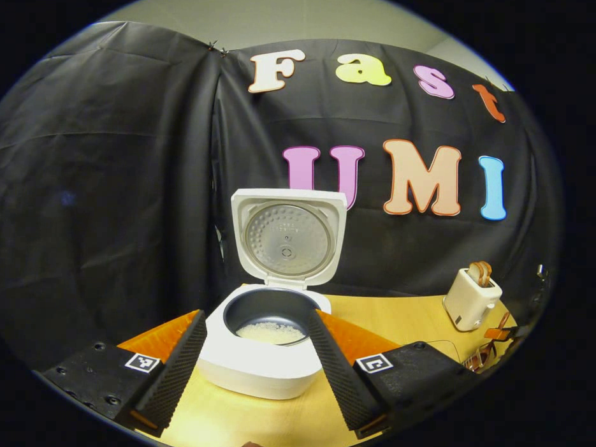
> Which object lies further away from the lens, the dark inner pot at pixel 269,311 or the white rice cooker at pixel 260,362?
The dark inner pot
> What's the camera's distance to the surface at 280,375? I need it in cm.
Roughly 19.0 cm
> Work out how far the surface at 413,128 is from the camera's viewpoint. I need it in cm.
Roughly 57.4 cm
